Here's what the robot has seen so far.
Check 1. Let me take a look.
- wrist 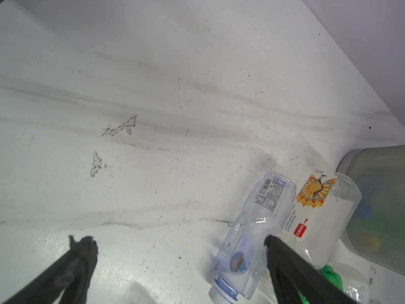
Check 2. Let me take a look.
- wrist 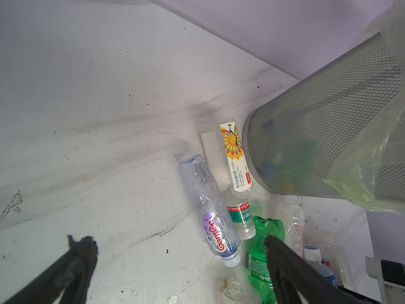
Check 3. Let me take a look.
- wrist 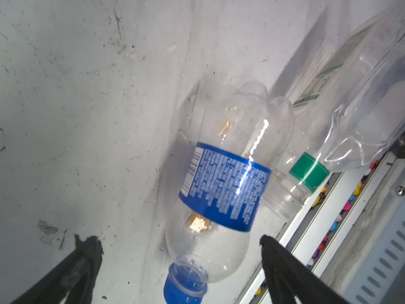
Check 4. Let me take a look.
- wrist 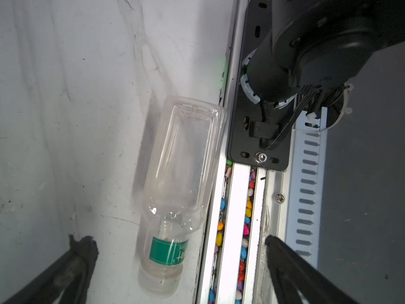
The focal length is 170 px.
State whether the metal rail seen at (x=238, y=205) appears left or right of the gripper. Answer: right
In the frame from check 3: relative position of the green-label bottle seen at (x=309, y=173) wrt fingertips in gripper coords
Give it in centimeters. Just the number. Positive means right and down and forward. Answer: [9, -2, 4]
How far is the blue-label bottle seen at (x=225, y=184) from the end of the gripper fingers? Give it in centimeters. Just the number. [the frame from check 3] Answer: 4
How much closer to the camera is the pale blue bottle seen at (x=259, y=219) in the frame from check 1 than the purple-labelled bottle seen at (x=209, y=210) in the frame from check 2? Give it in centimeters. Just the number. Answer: 5
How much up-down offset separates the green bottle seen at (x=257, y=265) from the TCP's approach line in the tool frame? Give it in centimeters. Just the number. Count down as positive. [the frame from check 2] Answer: 23
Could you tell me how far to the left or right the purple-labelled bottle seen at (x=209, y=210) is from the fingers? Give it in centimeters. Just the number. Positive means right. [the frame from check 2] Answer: 4
